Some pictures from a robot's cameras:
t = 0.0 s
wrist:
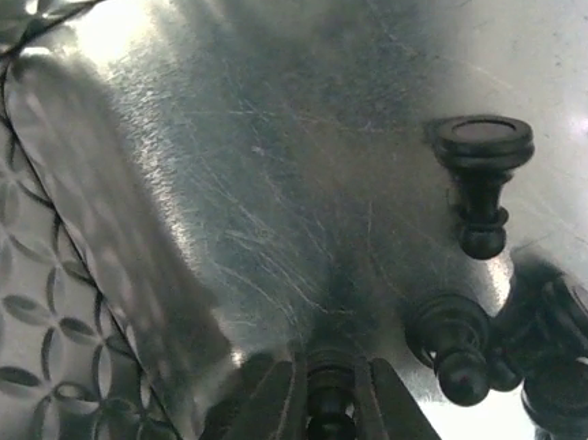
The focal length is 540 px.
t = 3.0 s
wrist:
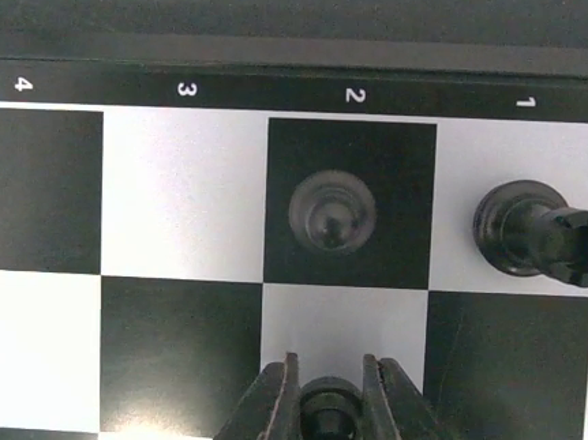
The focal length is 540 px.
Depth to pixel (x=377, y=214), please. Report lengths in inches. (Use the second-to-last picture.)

3.9

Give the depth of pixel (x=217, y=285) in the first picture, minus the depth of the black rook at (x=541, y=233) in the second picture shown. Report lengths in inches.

1.3

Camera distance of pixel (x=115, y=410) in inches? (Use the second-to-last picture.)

4.0

